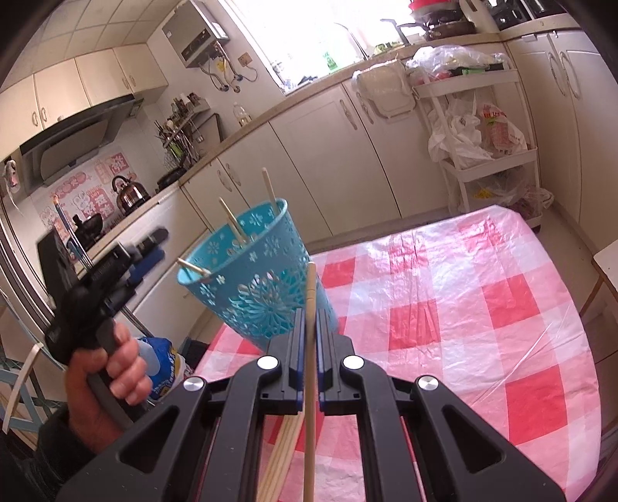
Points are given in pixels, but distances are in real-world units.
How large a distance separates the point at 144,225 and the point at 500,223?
4.729ft

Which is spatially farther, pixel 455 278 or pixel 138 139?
pixel 138 139

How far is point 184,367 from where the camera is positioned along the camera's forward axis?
0.66 metres

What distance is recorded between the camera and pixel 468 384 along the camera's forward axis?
144 millimetres

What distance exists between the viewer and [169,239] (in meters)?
1.21

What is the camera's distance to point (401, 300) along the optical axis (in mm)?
260

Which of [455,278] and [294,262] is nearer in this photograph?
[294,262]

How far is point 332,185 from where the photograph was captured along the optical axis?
108.8 centimetres

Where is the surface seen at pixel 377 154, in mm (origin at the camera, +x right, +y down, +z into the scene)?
(276, -434, 895)

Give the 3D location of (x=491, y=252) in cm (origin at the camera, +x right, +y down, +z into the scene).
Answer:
(21.8, -0.8, 22.6)

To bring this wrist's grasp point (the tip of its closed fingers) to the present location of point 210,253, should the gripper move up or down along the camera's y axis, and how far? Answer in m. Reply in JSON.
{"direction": "up", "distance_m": 0.043}

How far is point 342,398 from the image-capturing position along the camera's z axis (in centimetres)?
6.7

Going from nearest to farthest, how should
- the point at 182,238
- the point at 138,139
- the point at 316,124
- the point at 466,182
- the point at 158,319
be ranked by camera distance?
the point at 466,182 < the point at 316,124 < the point at 158,319 < the point at 182,238 < the point at 138,139

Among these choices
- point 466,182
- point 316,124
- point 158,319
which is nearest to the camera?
point 466,182

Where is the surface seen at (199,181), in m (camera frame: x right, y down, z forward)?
(-0.671, -0.467, 1.266)

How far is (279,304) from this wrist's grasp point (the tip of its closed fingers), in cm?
7.8

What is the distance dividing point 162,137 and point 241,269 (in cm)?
203.0

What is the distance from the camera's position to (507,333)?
152 millimetres

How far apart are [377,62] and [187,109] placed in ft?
4.76

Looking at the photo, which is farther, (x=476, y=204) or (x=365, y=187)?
(x=365, y=187)

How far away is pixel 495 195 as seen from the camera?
2.046ft

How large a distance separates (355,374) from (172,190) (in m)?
1.55

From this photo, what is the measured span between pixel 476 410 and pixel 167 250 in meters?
1.44

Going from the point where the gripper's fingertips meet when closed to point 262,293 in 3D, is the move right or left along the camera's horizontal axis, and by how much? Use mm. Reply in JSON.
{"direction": "left", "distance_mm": 40}

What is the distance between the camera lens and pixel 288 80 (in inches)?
48.12

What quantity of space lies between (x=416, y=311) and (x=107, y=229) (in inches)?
74.13

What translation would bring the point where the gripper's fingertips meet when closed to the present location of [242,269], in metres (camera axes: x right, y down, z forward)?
(-0.052, -0.028, 0.045)
